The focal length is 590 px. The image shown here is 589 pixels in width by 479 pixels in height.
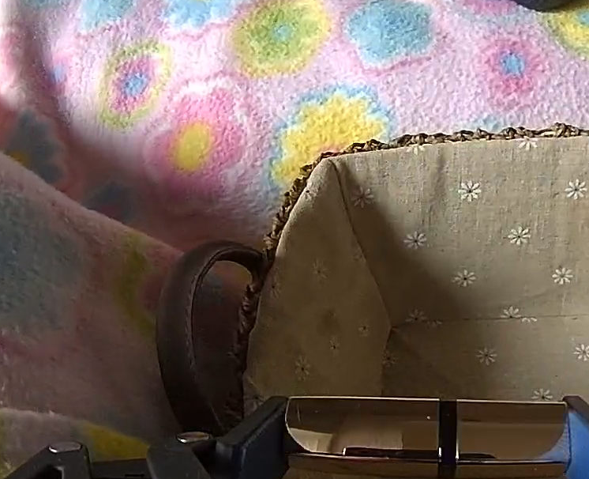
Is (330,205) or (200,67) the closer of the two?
(330,205)

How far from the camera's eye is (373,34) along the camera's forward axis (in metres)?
0.270

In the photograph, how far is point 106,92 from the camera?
0.301m

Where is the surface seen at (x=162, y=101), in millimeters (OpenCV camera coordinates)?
(-68, -68, 288)

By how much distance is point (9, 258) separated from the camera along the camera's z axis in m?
0.153

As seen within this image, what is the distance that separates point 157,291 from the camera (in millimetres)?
197

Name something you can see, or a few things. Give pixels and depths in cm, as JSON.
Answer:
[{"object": "shiny gold rectangular case", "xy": [424, 437], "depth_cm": 12.7}, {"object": "flowered fleece blanket", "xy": [265, 32], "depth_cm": 29.0}, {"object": "open cloth-lined basket", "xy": [549, 150], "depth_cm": 22.2}]

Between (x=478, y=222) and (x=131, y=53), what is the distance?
0.205m

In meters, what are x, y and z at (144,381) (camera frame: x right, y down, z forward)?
(-0.045, 0.040, 0.166)

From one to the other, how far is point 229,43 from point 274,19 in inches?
1.09

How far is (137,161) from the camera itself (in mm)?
285

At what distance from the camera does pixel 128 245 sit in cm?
20.3

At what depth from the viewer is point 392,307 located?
27.4 cm

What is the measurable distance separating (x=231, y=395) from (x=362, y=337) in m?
0.091

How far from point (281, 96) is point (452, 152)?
0.085 meters

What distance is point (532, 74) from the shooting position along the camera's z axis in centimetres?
24.5

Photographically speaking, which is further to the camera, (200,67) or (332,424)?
(200,67)

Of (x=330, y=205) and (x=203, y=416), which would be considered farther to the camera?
(x=330, y=205)
